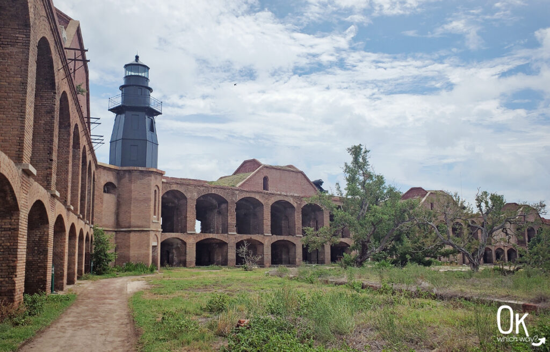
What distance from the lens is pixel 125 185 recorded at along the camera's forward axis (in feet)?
75.0

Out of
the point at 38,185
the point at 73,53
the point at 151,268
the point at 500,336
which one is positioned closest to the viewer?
the point at 500,336

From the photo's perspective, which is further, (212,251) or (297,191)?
(297,191)

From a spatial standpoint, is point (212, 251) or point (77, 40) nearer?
point (77, 40)

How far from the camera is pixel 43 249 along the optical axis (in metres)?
10.0

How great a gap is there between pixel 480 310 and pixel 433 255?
18.0 metres

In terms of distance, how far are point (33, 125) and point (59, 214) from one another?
2.41 m

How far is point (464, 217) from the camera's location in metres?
18.6

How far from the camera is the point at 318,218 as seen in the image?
34.5m

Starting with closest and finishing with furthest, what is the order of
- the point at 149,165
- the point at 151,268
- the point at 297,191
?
the point at 151,268 → the point at 149,165 → the point at 297,191

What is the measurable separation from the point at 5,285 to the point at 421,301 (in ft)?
25.7

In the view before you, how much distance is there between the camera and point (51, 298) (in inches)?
387

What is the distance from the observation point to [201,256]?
100 feet

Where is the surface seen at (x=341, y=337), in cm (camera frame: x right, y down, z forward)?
(93, 227, 607)

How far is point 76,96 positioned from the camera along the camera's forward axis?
44.4 feet

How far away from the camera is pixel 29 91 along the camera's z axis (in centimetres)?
797

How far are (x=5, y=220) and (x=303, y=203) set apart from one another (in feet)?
84.7

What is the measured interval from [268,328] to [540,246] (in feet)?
43.3

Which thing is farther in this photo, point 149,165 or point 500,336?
point 149,165

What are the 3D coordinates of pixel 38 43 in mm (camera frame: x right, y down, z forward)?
(-5195, -2901, 9469)

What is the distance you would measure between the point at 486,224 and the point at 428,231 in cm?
363

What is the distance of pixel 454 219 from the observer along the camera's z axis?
733 inches

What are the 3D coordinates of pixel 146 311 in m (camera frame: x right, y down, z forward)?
(-2.57, 2.73, 8.66)
